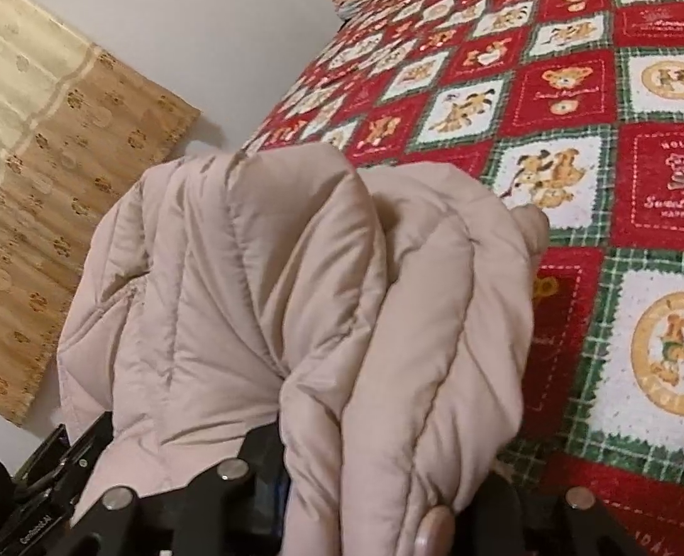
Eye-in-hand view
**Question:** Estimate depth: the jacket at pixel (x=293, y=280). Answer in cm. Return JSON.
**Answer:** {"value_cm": 9.4}

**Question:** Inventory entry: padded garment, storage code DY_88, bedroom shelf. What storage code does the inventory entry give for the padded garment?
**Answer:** DY_88

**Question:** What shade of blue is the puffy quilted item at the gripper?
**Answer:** It isn't blue; it's pale pink.

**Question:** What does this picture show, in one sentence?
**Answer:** A puffy pale pink quilted item is bunched up at a black gripper, beside a cloth printed with red and white squares and cartoon animals.

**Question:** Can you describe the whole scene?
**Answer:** A pale pink quilted, padded item is bunched up in front of the camera, with black gripper parts along the bottom edge. Behind it is a surface covered by a red, white and green patchwork-print cloth with cartoon animals. On the left, a yellowish-tan patterned curtain hangs against a pale wall.

